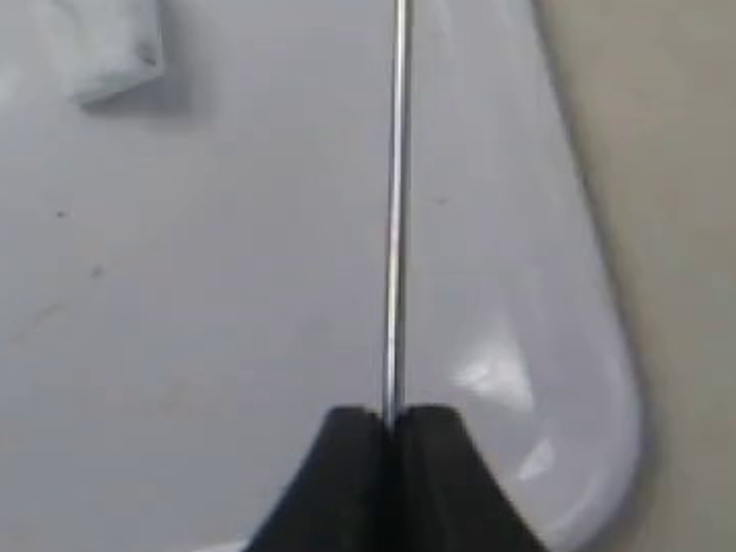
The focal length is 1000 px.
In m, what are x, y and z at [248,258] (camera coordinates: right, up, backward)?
(-0.024, 0.004, -0.204)

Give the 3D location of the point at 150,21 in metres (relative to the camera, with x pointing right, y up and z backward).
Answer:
(-0.044, 0.052, -0.204)

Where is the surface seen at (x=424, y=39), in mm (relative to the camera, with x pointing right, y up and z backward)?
(11, 48, -204)

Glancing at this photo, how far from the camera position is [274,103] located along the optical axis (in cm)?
20.4

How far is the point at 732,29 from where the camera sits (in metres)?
0.211

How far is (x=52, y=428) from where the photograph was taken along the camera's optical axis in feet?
0.671

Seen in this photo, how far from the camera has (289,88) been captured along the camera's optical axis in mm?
204

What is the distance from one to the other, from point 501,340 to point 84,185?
0.090 metres

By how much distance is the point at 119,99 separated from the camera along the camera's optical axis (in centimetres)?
20.5

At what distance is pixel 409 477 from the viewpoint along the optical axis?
10.1cm

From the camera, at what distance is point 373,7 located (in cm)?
20.4

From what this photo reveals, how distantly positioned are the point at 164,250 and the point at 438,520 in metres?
0.125

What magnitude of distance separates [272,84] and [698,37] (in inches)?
3.57

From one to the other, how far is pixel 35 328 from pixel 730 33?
6.15 inches

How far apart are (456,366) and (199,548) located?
6.2 cm

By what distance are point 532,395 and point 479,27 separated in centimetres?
7.6

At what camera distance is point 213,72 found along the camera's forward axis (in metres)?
0.204

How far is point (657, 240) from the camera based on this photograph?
0.685 feet
